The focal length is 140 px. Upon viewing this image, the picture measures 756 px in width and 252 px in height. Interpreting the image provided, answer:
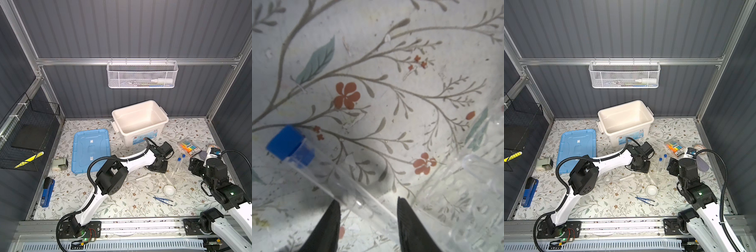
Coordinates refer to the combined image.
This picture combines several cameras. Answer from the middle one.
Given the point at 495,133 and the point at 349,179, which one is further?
the point at 495,133

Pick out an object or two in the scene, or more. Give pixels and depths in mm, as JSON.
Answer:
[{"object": "blue-capped tube", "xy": [332, 181], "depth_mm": 92}, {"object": "table", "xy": [363, 54], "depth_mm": 80}]

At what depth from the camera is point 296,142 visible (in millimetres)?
76

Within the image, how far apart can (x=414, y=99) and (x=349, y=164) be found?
0.193 ft

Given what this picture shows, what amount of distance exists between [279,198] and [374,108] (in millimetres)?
79

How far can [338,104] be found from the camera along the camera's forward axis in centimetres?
8.2

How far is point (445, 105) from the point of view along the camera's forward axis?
0.342 feet

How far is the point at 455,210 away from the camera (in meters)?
0.134

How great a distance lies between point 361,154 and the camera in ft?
0.308

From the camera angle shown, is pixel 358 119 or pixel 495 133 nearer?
pixel 358 119

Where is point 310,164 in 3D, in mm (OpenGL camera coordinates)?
(-42, -22, -85)

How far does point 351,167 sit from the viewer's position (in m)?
0.094

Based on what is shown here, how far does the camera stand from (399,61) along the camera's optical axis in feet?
0.284

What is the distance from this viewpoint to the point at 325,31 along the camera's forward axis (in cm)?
7.1

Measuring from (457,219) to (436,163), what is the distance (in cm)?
6.5

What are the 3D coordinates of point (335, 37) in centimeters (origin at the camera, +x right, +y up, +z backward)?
(-2.3, 4.4, -7.3)

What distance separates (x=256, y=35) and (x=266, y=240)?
4.52 inches

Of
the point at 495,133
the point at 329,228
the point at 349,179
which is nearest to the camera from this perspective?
the point at 329,228
